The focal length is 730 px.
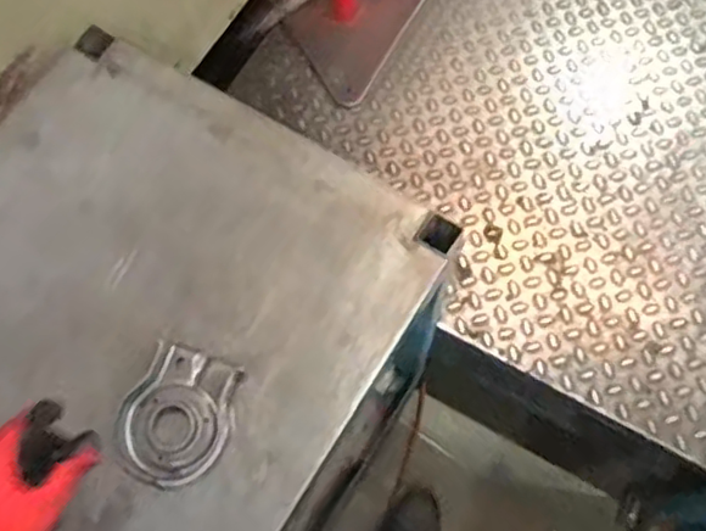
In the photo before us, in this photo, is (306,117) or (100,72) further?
(306,117)

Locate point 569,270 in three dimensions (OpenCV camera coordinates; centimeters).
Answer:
(35.8, 0.9, 121.4)

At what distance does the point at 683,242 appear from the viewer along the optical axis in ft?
4.050

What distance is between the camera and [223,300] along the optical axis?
0.736 meters

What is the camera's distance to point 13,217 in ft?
2.576

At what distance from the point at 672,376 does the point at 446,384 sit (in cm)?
48.7

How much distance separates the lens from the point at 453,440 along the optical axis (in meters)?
1.478

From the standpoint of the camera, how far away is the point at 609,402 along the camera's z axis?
1.141 metres

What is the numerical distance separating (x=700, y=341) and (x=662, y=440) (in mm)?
176

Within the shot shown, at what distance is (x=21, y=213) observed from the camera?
787 millimetres

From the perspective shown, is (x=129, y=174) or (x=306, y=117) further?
(x=306, y=117)

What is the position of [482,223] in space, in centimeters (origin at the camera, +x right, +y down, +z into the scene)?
(22.0, -7.1, 124.6)

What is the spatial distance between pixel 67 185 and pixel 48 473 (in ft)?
1.266

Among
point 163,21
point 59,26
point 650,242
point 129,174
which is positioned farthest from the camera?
point 650,242

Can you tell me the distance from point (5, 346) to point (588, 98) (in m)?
1.059

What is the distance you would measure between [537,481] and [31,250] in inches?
41.31

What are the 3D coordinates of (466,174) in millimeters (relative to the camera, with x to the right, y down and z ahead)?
(198, -158, 1276)

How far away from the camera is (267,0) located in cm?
138.5

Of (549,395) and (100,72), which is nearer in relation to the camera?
(100,72)

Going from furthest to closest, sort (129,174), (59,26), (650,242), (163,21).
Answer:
(650,242) > (163,21) > (59,26) > (129,174)

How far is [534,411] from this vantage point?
4.776 ft

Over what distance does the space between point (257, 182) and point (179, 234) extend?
9.8 cm

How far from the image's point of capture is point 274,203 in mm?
762
